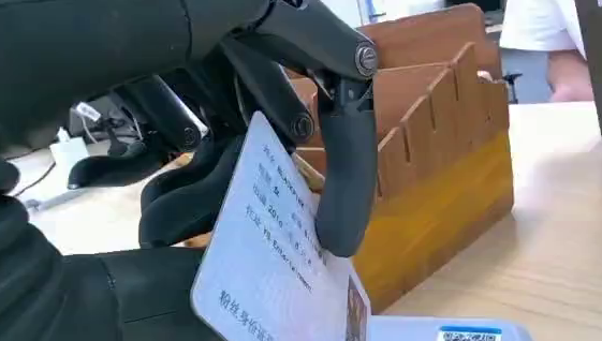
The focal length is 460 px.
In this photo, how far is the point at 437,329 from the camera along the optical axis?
163mm

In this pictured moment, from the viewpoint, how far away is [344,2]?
69.6cm

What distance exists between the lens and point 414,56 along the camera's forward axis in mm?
324

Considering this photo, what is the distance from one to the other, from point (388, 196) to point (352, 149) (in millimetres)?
102

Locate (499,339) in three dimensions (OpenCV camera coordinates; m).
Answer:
(0.069, 0.059, 0.152)

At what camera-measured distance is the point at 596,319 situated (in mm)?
184

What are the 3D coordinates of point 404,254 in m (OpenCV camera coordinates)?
(0.056, 0.045, 0.242)

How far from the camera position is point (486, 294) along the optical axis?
0.735 feet

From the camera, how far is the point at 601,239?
9.47 inches

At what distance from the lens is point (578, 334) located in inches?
7.03

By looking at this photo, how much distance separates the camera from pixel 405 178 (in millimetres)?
237

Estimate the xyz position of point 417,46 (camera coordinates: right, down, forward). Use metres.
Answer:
(0.082, -0.086, 0.320)

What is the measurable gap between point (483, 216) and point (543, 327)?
0.102 meters

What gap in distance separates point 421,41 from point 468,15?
0.136 ft

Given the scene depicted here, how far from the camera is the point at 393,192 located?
0.233 m
